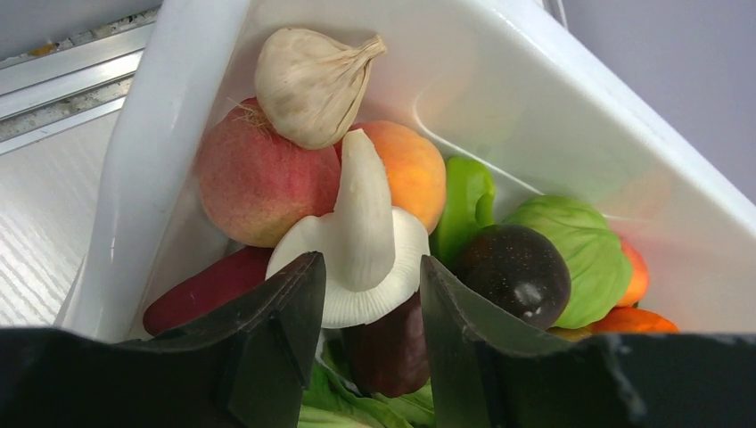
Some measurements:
Moving straight along its axis, the tool tip reaches the level of the white bin at 487,79 after 0.07 m.
Measured against the claw, the white bin at 487,79 lies right.
